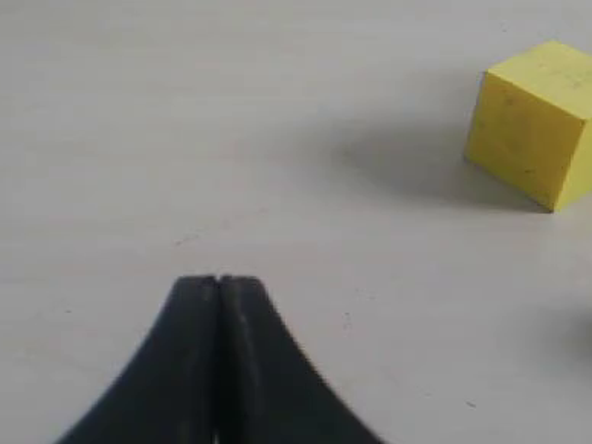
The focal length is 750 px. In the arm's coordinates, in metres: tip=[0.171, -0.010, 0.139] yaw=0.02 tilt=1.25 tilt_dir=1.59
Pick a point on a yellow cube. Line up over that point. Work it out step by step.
Yellow cube: pixel (557, 113)
Spot straight below the gripper: below the picture
Error right in the picture ≈ 0.168 m
Error up in the picture ≈ 0.224 m
Picture right, in the arm's axes = (cos(yaw), sin(yaw)) = (cos(0.02), sin(0.02)) = (1.000, 0.020)
Picture up, in the arm's axes = (-sin(yaw), cos(yaw)) = (-0.020, 1.000)
Move = error right * picture right + error up * picture up = 0.168 * (1.000, 0.020) + 0.224 * (-0.020, 1.000) = (0.164, 0.227) m
Target = tip + move = (0.171, -0.010) + (0.164, 0.227) = (0.335, 0.217) m
Distance to move = sqrt(0.164^2 + 0.227^2) = 0.280 m
Lined up before moving (within 0.02 m)? 0.280 >= 0.02, so no
